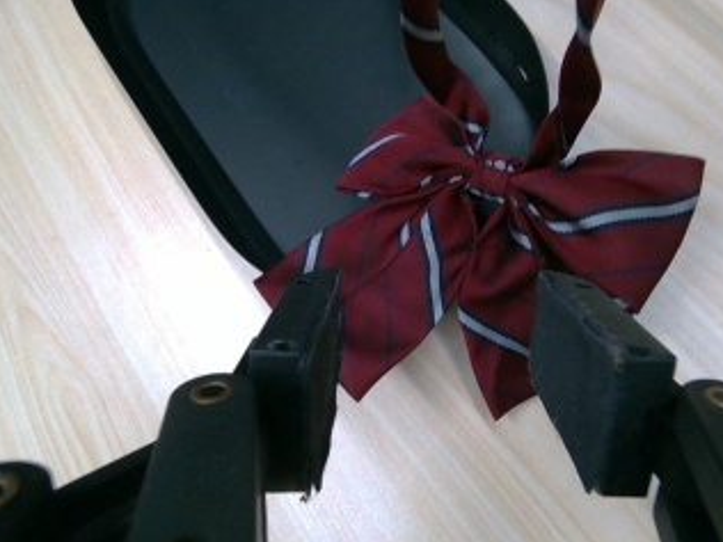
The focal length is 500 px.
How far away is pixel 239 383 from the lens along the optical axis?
0.07m

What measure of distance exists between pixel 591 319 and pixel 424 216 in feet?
0.37

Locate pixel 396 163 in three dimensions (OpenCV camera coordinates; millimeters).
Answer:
(15, -43, 200)

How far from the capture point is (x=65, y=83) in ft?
0.96

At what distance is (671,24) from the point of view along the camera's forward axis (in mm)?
215

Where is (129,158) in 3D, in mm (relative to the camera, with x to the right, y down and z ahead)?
(-123, -60, 270)

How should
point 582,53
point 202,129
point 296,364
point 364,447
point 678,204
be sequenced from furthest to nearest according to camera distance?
point 202,129
point 364,447
point 678,204
point 582,53
point 296,364

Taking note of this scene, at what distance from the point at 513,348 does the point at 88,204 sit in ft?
0.75

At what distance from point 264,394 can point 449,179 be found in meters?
0.13

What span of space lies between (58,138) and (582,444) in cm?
30.7

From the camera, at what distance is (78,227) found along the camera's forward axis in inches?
10.55

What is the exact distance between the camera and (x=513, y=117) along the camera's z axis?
0.22 meters

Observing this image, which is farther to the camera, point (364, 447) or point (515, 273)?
point (364, 447)

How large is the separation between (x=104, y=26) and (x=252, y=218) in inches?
6.03

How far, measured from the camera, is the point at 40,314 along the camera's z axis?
262mm

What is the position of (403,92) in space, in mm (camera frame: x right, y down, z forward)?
(21, -85, 236)

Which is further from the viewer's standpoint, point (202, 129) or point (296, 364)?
point (202, 129)

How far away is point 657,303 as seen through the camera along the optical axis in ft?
0.63

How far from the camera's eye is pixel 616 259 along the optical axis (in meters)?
0.15

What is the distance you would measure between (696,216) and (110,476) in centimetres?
22.0

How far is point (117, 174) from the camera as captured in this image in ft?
0.88

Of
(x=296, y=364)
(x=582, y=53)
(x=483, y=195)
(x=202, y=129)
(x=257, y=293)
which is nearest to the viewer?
(x=296, y=364)

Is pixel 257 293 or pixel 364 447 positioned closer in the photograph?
pixel 364 447
